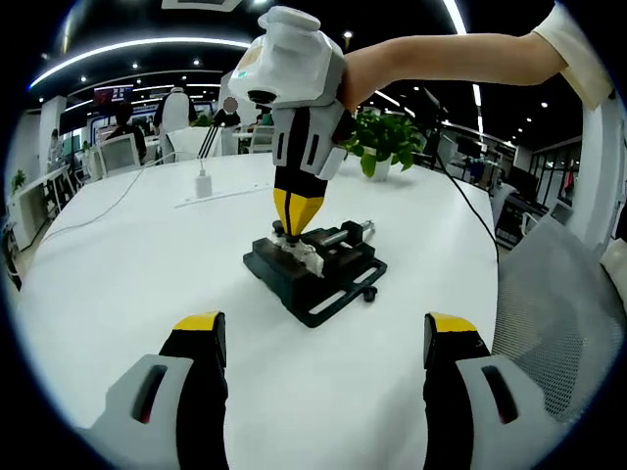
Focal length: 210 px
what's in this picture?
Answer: a hand is holding a white and black gripper with yellow tips over a small black vise on a white table in an office.
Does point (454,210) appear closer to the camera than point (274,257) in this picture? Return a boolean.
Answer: False
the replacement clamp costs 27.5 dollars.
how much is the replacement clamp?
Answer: the replacement clamp costs 27.5 dollars.
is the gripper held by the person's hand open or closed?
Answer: closed, or nearly so
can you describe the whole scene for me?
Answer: a wide-angle view shows a white table with a black vise-like device on it, and an arm reaching in from the right with a handheld gripper pointing down at it. two yellow-tipped gripper fingers show at the bottom of the view. behind the table there's a leafy green plant and an office with a dark ceiling, bright strip lights and people at desks.
